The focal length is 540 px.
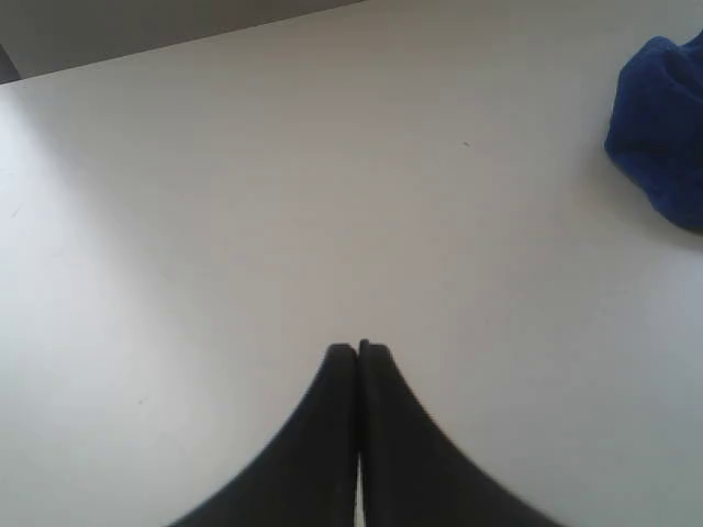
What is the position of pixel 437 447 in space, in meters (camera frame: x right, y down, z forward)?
(0.012, 0.030, 0.077)

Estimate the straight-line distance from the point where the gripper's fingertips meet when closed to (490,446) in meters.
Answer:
0.13

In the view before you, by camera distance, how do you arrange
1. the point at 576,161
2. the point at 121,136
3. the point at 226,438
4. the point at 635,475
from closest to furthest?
the point at 635,475
the point at 226,438
the point at 576,161
the point at 121,136

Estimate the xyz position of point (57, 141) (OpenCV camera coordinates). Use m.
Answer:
(-0.285, -0.096, 0.533)

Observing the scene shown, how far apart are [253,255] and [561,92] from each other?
28.3 cm

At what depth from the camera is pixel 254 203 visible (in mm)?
396

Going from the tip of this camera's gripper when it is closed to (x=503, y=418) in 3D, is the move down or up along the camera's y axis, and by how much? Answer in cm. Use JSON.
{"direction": "down", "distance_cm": 4.5}

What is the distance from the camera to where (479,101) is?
1.488ft

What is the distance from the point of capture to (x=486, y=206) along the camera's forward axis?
347 millimetres

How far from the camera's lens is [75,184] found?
1.512ft

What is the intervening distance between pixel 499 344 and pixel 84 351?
231 millimetres

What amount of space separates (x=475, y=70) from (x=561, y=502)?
391 millimetres

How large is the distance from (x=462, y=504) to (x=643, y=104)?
342 millimetres

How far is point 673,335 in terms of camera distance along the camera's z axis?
0.25m

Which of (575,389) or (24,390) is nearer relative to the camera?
(575,389)

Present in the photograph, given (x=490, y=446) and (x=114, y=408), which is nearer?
(x=490, y=446)

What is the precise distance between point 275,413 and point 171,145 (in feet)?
1.01

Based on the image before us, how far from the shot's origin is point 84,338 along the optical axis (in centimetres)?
32.0

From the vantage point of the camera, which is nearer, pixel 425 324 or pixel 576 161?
pixel 425 324

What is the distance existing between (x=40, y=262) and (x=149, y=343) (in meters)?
0.14

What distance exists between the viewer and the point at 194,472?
0.799 feet

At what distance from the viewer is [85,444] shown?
0.27m

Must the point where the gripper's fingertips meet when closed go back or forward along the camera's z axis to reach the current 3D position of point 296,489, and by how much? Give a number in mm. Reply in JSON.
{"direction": "back", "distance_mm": 53}

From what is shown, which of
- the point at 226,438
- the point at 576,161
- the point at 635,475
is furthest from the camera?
the point at 576,161

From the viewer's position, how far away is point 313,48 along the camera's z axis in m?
0.61

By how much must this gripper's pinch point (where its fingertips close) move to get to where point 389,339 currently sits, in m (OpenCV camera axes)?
(0.019, 0.020, 0.160)

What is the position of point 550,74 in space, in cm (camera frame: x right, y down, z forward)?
(17.3, -14.2, 47.0)
